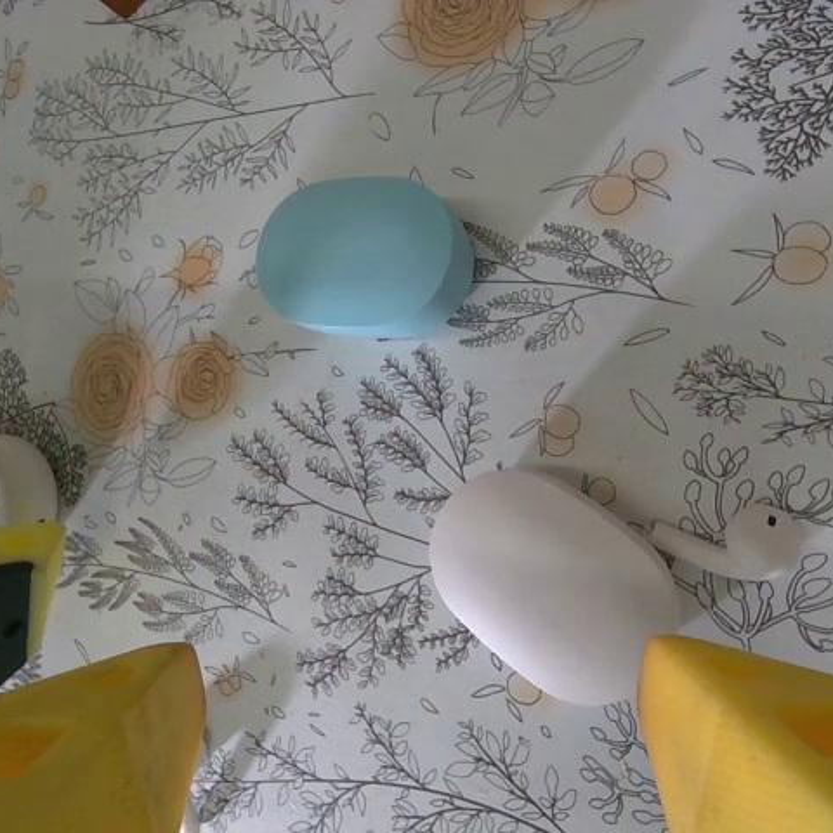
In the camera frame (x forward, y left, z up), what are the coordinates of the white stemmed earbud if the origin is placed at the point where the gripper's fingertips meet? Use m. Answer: (0.055, -0.071, 0.008)
